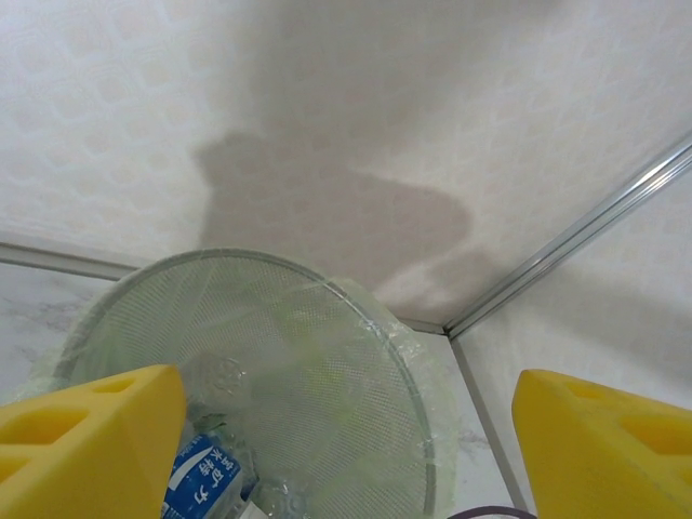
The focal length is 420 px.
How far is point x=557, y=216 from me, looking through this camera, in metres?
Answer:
0.747
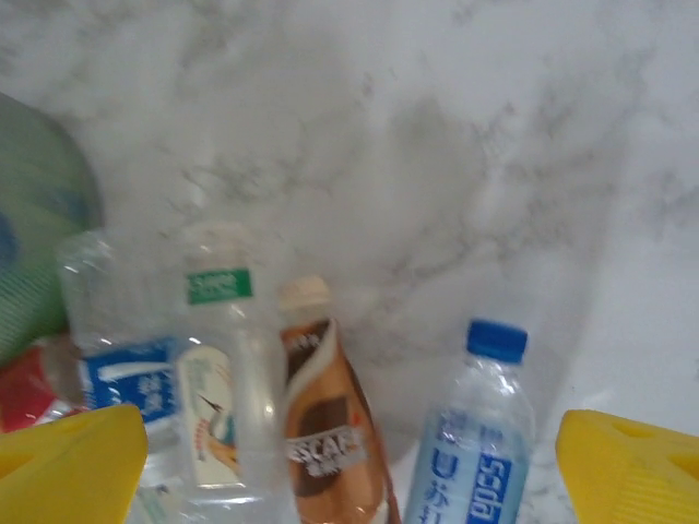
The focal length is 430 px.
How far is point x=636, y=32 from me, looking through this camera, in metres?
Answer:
0.253
